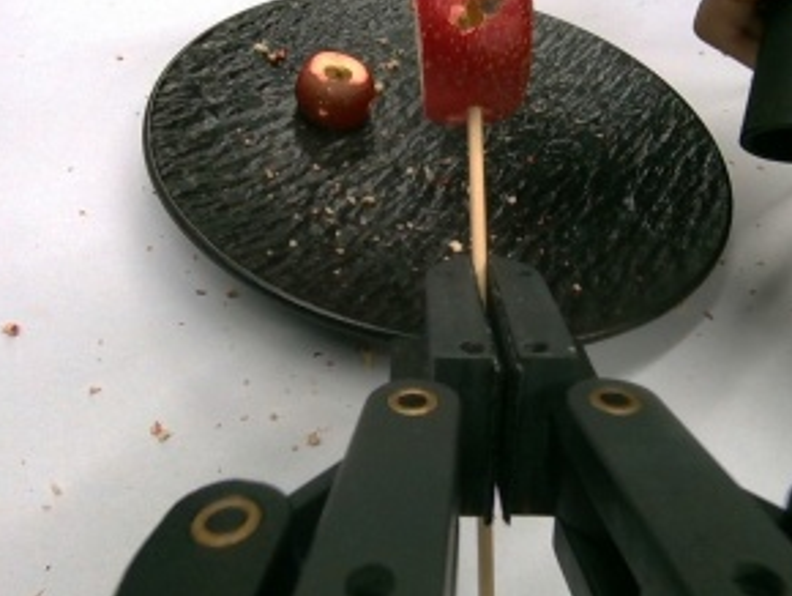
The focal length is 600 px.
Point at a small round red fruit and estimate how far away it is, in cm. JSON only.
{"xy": [334, 77], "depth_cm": 22.5}
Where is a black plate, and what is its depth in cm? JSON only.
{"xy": [323, 211], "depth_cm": 19.2}
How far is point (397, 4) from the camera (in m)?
0.280
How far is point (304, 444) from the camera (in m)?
0.152
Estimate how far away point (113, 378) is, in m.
0.157
